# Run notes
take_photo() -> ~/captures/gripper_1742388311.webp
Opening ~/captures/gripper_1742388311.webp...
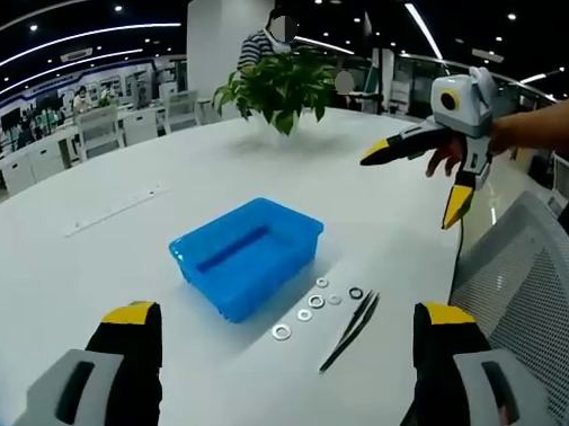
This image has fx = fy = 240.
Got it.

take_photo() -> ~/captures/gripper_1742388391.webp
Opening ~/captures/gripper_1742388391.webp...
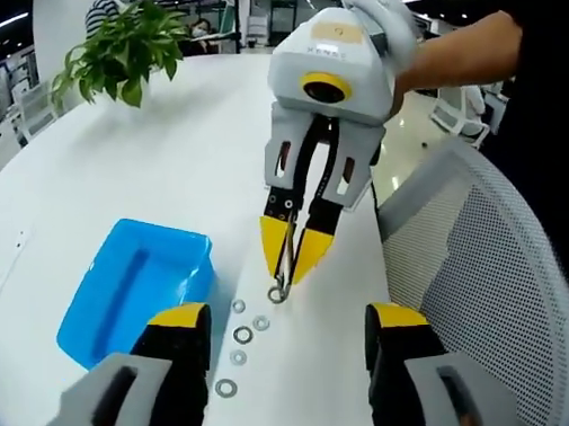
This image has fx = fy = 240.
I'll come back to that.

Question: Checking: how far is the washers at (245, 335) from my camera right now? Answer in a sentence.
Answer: The distance from the camera to the washers at (245, 335) comes out to 20.6 cm.

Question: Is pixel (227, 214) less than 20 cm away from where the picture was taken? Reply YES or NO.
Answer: NO

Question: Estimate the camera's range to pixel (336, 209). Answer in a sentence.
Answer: The depth of pixel (336, 209) is 16.1 cm.

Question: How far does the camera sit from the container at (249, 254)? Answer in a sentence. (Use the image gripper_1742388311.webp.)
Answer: The container at (249, 254) has a depth from the camera of 33.3 cm.

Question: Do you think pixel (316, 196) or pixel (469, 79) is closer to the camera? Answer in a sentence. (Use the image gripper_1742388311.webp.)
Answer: Of pixel (316, 196) and pixel (469, 79), the shallower in depth is pixel (469, 79).

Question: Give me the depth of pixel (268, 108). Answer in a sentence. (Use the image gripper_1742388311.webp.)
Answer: From the look of it, pixel (268, 108) is 64.8 cm from the camera.

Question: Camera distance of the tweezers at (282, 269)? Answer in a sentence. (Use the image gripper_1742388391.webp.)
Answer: From the lens, the tweezers at (282, 269) are about 17.9 cm away.

